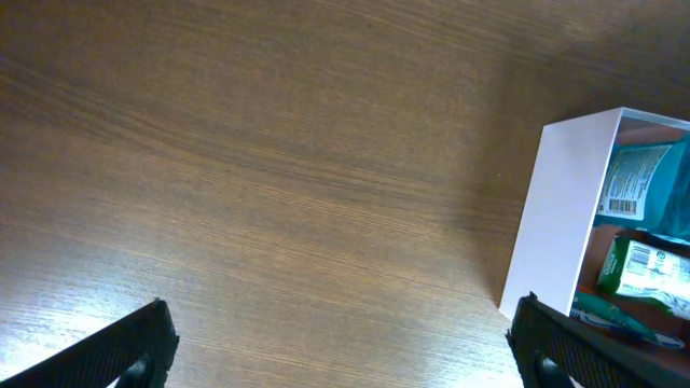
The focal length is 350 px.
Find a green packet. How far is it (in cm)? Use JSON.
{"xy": [645, 273], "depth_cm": 32.0}
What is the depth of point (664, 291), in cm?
32.4
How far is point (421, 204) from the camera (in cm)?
34.4
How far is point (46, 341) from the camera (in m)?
0.338
